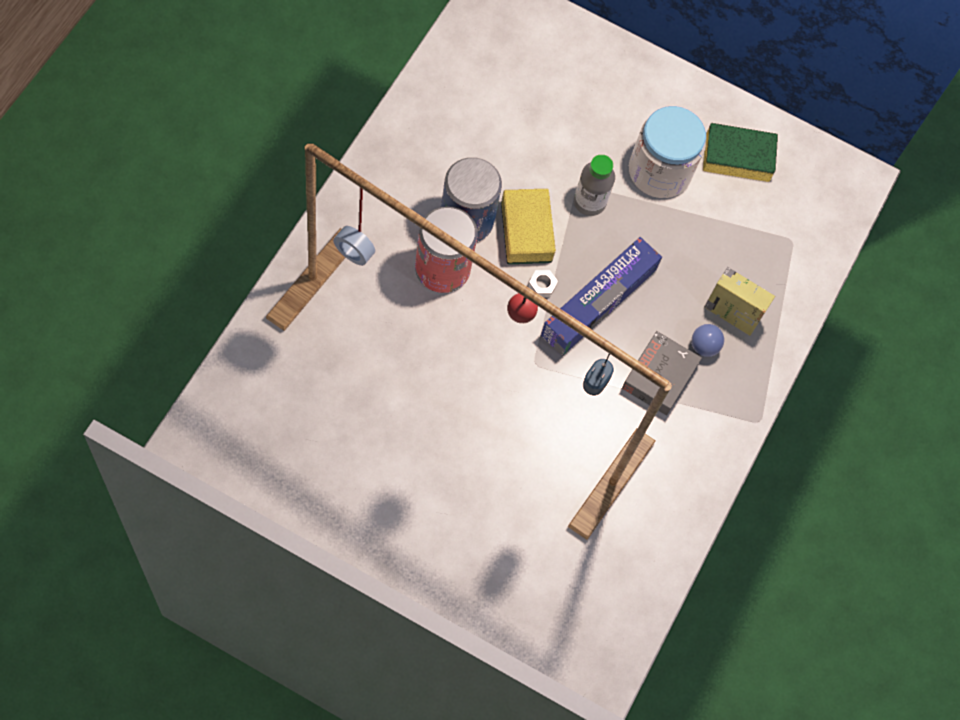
Looking through the camera, the ball seen at (707, 340) is about 2.01 meters away.
Looking through the camera, the spot at (575, 307) is about 2.01 meters away.
Looking through the camera, the can seen at (440, 258) is about 1.95 meters away.
Looking through the camera, the spot at (449, 18) is about 2.21 meters away.
Looking through the camera, the sponge seen at (528, 226) is about 2.06 meters away.
